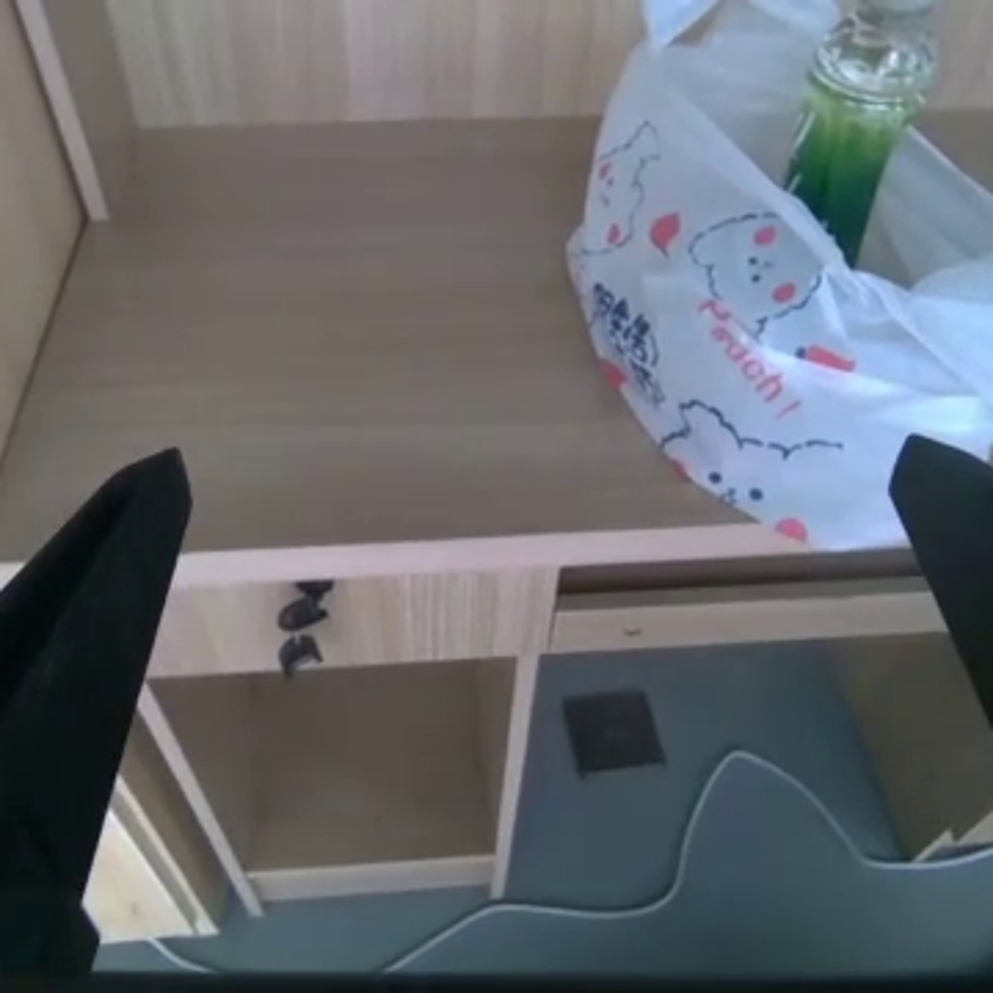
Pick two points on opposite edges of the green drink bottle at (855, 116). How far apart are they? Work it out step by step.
Real size ≈ 5.5 cm
Endpoints: (808, 97), (899, 135)
Size in the image = √((899 − 808)² + (135 − 97)²) = 99 px
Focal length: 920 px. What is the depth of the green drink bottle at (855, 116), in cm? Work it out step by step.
Depth = focal length × real size ÷ size in the image = 920 × 5.5 ÷ 99 = 51.1 cm
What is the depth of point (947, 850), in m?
1.067
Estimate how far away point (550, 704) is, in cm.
119.1
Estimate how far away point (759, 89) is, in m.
0.558
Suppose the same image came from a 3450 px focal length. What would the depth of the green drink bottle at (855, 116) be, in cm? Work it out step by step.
Depth = focal length × real size ÷ size in the image = 3450 × 5.5 ÷ 99 = 191.7 cm
